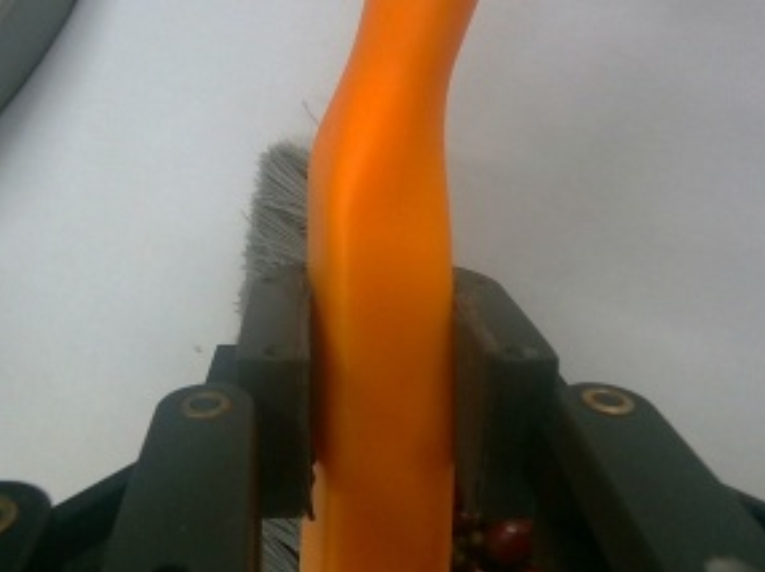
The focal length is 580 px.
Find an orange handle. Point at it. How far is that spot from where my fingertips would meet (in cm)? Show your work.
Where the fingertips would meet: pixel (373, 354), depth ~ 11.2 cm
Orange handle: pixel (378, 535), depth ~ 8.7 cm
Forward = object depth - fingertip depth = 8.7 - 11.2 = -2.5 cm
Right of the fingertips ~ -0.1 cm
Down from the fingertips ~ 2.6 cm
Straight-line distance = sqrt(forward**2 + right**2 + down**2) = sqrt((-2.5)**2 + (-0.1)**2 + 2.6**2) = 3.6 cm
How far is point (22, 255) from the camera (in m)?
0.191
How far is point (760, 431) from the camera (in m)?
0.107
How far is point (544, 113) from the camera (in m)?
0.129
